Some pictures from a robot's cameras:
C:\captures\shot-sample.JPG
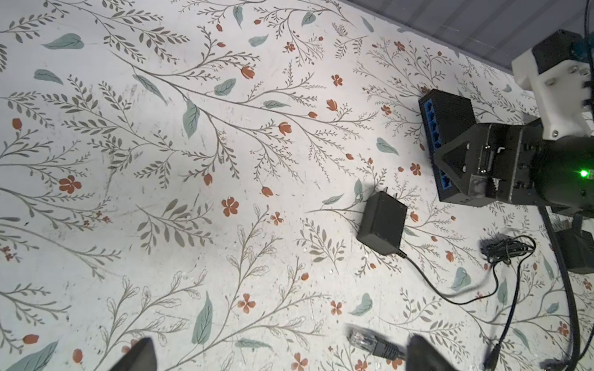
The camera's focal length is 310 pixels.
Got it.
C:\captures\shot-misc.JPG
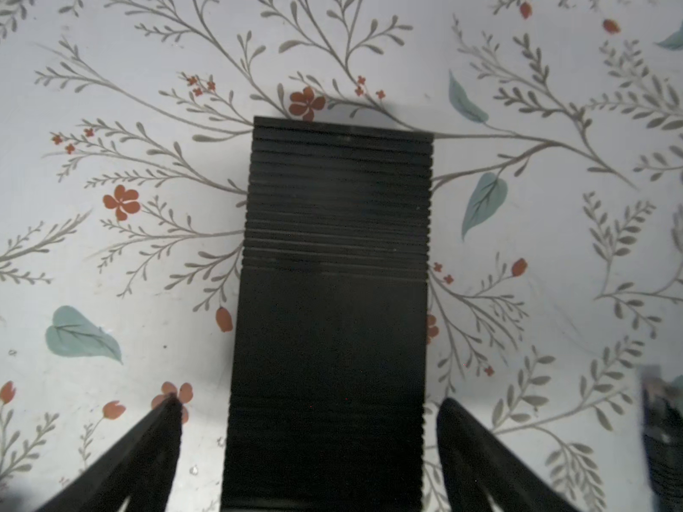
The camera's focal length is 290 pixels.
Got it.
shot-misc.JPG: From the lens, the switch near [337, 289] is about 10.6 centimeters away.
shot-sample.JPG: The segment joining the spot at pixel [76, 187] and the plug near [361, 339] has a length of 26.8 centimeters.
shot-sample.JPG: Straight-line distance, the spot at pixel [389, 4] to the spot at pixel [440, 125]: 23.1 centimeters.
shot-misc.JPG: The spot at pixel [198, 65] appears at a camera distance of 12.2 centimeters.
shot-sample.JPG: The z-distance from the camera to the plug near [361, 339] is 28.1 centimeters.
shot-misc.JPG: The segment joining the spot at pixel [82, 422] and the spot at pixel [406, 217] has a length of 14.7 centimeters.
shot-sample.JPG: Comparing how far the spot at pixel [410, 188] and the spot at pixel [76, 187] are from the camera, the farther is the spot at pixel [410, 188].
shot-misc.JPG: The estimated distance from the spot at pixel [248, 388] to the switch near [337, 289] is 4.5 centimeters.
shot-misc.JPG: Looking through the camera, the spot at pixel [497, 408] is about 13.2 centimeters away.
